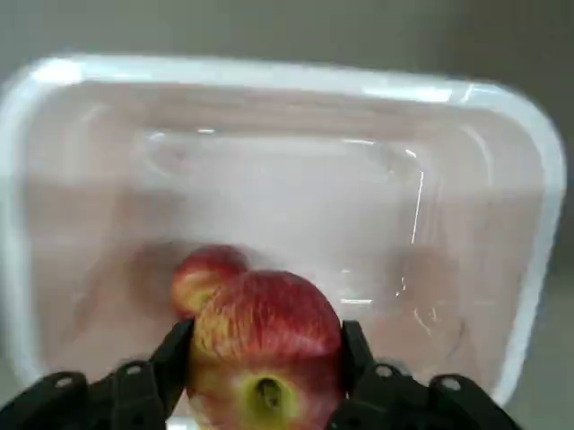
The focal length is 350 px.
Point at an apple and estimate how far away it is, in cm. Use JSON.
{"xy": [265, 353], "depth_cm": 11.6}
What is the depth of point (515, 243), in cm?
22.7
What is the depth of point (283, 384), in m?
0.118
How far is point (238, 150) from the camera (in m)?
0.338
